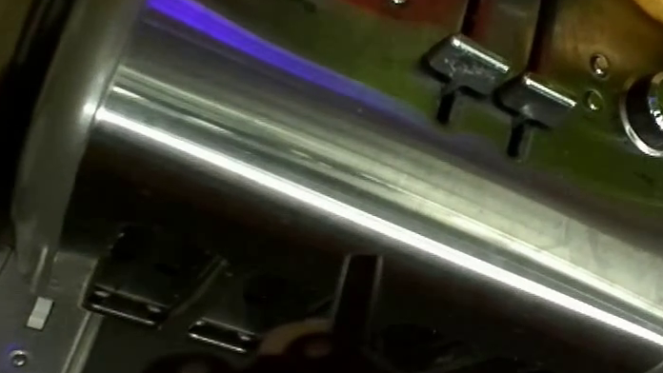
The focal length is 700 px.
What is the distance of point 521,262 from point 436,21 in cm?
10.1

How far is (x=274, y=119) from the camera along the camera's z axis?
0.25m

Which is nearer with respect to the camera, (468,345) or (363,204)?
(363,204)

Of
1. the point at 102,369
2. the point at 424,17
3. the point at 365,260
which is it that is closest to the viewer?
the point at 365,260

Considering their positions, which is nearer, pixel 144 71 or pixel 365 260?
pixel 365 260

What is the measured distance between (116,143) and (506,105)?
0.14 metres

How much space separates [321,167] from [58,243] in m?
0.12

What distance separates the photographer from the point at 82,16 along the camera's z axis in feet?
0.82

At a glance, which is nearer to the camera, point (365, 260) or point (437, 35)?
point (365, 260)

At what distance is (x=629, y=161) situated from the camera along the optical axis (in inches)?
11.39

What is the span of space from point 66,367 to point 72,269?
122 mm

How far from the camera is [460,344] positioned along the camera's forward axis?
1.018 ft

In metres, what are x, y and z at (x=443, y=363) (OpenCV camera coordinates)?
(0.055, 0.087, 0.337)

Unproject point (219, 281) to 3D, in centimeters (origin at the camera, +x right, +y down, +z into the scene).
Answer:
(-5.0, 4.4, 33.2)

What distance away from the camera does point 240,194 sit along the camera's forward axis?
25.3 centimetres

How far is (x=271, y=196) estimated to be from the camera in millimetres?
253

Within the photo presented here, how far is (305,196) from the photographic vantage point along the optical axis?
254 millimetres

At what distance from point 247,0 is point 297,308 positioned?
163mm

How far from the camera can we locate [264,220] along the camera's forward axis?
0.26 meters

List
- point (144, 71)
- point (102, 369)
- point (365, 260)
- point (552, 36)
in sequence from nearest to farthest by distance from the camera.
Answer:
point (365, 260), point (144, 71), point (552, 36), point (102, 369)

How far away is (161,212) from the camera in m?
0.27

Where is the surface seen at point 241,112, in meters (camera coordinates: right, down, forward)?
(-0.030, -0.025, 0.247)
